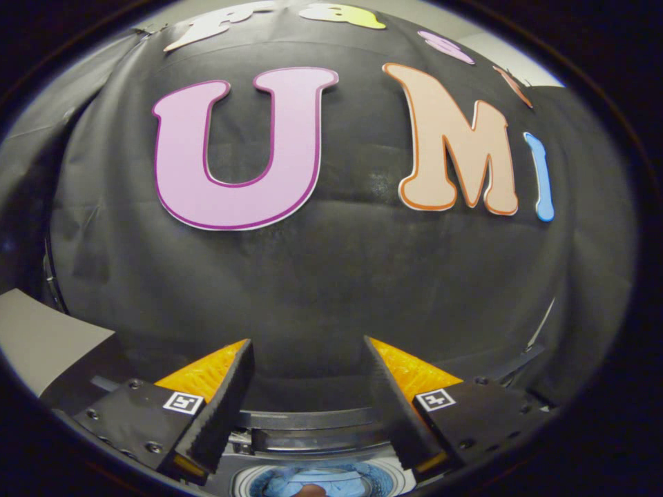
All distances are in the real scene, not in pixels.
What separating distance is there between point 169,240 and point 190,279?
6.9cm

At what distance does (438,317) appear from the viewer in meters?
0.31

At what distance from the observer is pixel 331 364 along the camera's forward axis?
0.31m

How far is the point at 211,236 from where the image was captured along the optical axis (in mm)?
259

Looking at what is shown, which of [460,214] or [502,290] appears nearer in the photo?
[460,214]

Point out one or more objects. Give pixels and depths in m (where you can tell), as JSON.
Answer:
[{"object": "washing machine", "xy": [312, 442]}, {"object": "black cloth wall", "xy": [312, 276], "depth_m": 0.279}]

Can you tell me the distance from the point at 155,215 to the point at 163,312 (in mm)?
171

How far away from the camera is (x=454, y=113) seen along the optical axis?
0.26 metres

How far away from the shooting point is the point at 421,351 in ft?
1.08

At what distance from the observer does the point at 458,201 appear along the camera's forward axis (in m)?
0.28

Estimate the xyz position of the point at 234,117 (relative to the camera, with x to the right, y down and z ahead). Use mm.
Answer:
(-122, -201, 231)

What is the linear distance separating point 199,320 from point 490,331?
52.9 cm

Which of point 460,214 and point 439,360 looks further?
point 439,360

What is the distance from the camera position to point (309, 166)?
252mm

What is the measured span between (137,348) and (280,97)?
0.54 meters

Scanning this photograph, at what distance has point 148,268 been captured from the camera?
253 mm

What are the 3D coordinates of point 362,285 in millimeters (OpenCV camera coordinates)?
(41, 54, 288)
